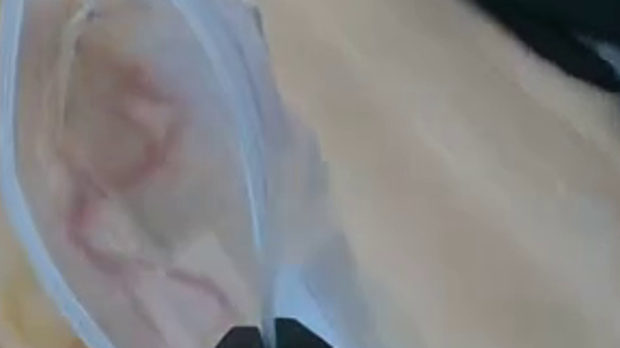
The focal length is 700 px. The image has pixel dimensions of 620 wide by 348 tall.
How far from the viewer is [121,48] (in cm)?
29.3

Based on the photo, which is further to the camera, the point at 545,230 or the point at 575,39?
the point at 575,39

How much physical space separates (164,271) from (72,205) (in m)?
0.047

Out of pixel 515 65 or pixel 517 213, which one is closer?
pixel 517 213

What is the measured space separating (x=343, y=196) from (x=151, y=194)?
0.073m

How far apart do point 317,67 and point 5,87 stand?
131 mm

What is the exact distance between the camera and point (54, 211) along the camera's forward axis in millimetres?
263

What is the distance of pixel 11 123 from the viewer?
0.915 ft

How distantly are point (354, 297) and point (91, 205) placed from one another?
106mm

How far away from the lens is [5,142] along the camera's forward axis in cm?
27.5

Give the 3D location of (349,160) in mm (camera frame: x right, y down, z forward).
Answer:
(14, -5, 272)

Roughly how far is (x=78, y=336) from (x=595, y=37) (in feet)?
0.717

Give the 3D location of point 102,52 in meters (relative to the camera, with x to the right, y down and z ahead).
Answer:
(-0.088, -0.052, 0.292)

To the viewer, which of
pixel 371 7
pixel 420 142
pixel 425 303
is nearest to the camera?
pixel 425 303

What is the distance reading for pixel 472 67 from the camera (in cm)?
28.8

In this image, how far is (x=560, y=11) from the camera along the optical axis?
0.282 metres

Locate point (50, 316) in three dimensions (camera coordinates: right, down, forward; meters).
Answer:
(-0.096, 0.053, 0.246)

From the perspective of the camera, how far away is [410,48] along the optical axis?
0.957 ft

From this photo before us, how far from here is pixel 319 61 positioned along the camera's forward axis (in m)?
0.290

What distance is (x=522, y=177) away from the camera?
26.8cm

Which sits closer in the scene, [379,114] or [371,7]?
[379,114]

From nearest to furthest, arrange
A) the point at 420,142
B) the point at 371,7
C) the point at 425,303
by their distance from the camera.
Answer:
the point at 425,303 → the point at 420,142 → the point at 371,7

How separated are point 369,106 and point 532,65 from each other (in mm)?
63
